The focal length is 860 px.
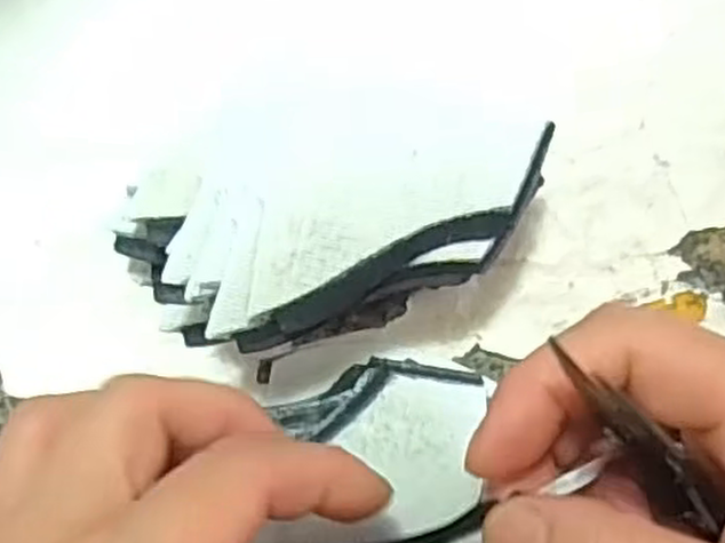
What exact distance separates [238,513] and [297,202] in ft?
0.274

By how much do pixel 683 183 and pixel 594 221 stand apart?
0.031 metres

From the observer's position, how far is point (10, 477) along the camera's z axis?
0.650 ft

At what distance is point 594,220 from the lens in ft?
0.912

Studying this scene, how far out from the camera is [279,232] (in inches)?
8.92

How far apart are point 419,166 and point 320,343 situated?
72 millimetres

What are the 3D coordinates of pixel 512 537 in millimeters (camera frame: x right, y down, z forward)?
(33, 58, 195)

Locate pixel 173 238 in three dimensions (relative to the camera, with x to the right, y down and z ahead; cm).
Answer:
(-5.4, -1.0, 24.2)

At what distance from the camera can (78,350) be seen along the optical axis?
0.879ft

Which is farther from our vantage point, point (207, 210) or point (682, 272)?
point (682, 272)

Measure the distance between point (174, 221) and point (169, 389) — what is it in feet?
0.186

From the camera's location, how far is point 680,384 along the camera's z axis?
0.184 metres

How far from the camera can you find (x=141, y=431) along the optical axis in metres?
0.197

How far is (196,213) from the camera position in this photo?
239 millimetres

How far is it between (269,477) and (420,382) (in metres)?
0.085

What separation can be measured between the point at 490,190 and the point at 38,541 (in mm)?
139

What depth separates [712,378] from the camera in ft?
0.600

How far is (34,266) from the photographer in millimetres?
270

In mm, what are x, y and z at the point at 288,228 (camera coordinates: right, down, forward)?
(-20, -12, 227)

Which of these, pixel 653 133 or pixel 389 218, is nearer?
pixel 389 218
